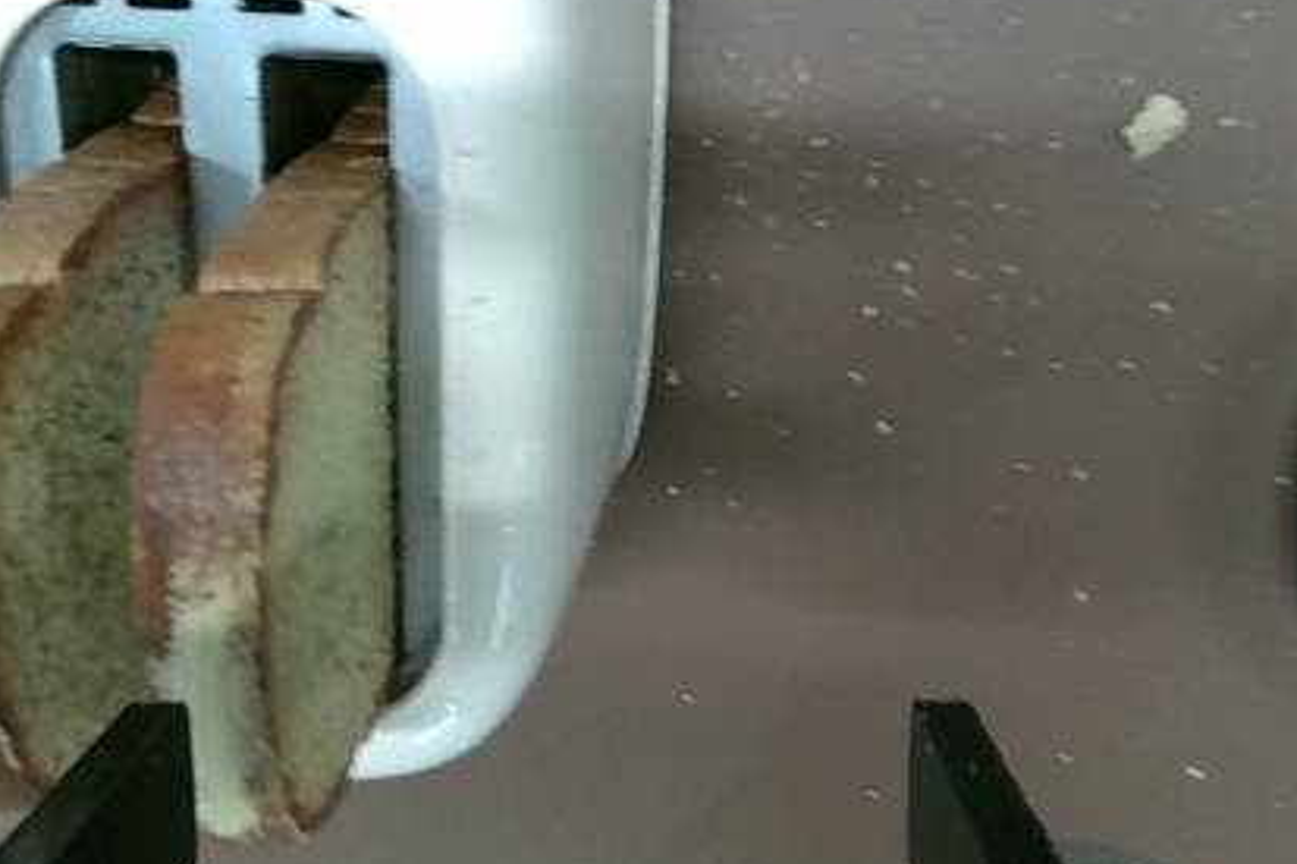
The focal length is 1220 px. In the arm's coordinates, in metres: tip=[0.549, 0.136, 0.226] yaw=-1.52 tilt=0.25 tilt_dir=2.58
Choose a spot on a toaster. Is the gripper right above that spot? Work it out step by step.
Toaster: pixel (529, 1)
Where the gripper would land: (706, 247)
Error right in the image ≈ -0.018 m
Error up in the image ≈ 0.090 m
Image right, in the arm's axes = (cos(yaw), sin(yaw)) = (cos(-1.52), sin(-1.52)) = (0.051, -0.999)
Image up, in the arm's axes = (-sin(yaw), cos(yaw)) = (0.999, 0.051)
Move = error right · image right + error up · image up = -0.018 · (0.051, -0.999) + 0.090 · (0.999, 0.051) = (0.089, 0.023) m
Target = tip + move = (0.549, 0.136) + (0.089, 0.023) = (0.638, 0.159) m
Length of the move = √(0.089² + 0.023²) = 0.092 m
Lined up (within 0.02 m)? 0.092 ≥ 0.02, so no
